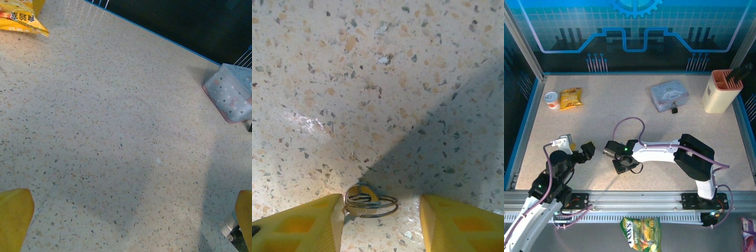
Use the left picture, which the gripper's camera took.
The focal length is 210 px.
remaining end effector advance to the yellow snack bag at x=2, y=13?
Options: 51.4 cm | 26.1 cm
26.1 cm
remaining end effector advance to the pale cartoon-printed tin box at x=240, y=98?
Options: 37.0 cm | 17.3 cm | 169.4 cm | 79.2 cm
37.0 cm
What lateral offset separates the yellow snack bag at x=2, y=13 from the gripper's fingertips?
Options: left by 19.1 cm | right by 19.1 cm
left by 19.1 cm
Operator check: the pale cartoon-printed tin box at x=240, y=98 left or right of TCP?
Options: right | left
right
